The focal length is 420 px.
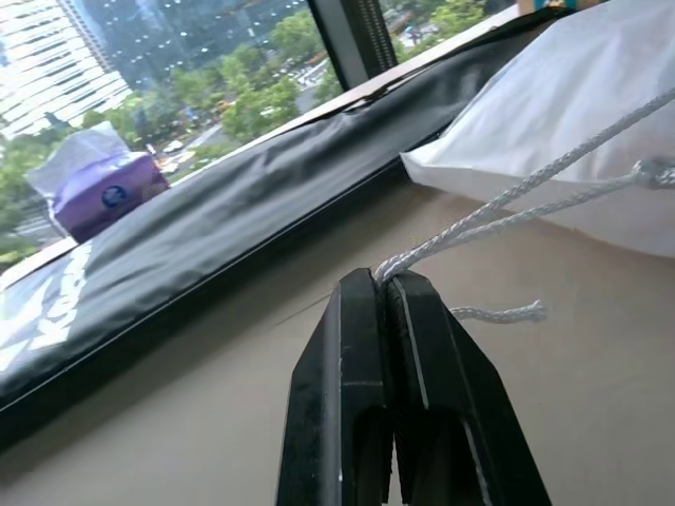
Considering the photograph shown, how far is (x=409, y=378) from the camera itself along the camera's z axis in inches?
2.45

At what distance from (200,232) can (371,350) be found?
234mm

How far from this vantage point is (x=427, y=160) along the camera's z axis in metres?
0.222

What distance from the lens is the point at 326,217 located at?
25.0 cm

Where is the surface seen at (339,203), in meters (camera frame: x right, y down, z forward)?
(0.000, -0.030, 0.249)

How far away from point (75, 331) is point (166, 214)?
11.6 centimetres

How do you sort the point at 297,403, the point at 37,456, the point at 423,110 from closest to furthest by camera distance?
the point at 297,403 → the point at 37,456 → the point at 423,110

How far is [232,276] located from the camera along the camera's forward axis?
0.239m

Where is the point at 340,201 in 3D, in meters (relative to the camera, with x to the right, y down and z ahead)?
(0.001, -0.031, 0.249)

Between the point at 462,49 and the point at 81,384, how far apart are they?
358 millimetres

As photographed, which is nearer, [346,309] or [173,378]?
[346,309]

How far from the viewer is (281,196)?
27.6 centimetres

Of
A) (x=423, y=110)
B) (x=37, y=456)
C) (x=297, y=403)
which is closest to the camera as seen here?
(x=297, y=403)

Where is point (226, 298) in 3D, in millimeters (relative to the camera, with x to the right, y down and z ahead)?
(-66, 26, 246)

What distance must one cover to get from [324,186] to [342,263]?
6.1 cm

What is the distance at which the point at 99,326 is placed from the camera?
224mm

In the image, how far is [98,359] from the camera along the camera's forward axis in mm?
221

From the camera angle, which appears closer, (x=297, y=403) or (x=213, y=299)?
(x=297, y=403)

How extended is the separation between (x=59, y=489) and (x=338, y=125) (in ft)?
0.897

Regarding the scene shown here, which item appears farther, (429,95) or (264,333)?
(429,95)

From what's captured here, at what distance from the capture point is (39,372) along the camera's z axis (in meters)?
0.213

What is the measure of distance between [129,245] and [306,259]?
0.144m

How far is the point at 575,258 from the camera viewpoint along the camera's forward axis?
164 millimetres
